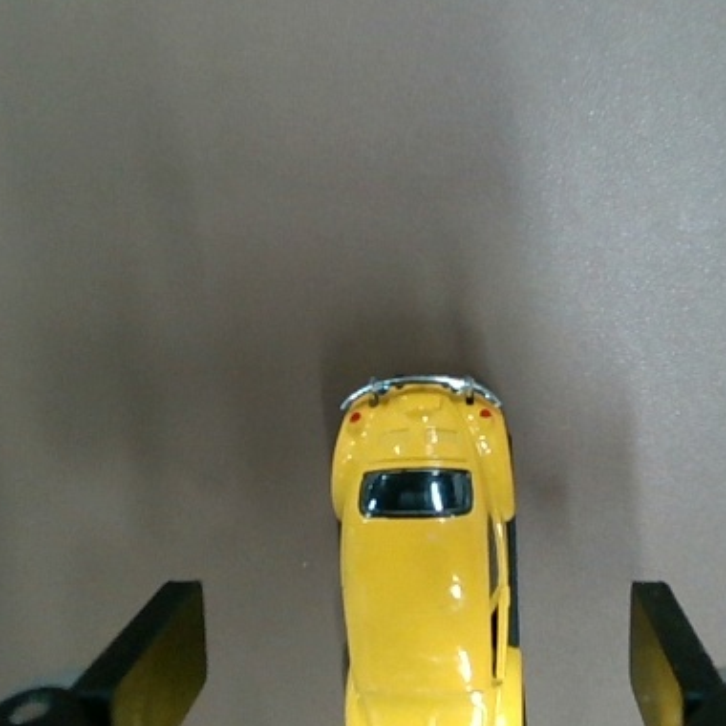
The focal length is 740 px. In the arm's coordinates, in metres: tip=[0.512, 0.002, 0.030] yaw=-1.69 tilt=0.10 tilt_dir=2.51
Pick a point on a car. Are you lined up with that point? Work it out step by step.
Car: pixel (425, 585)
Where the gripper would land: (419, 590)
Gap right in the picture ≈ 0.001 m
Gap up in the picture ≈ 0.001 m
Picture right, in the arm's axes = (cos(yaw), sin(yaw)) = (cos(-1.69), sin(-1.69)) = (-0.119, -0.993)
Picture up, in the arm's axes = (-sin(yaw), cos(yaw)) = (0.993, -0.119)
Move = gap right * picture right + gap up * picture up = 0.001 * (-0.119, -0.993) + 0.001 * (0.993, -0.119) = (0.001, -0.001) m
Target = tip + move = (0.512, 0.002) + (0.001, -0.001) = (0.513, 0.001) m
Distance to move = sqrt(0.001^2 + (-0.001)^2) = 0.001 m
Lined up (within 0.02 m)? 0.001 < 0.02, so yes
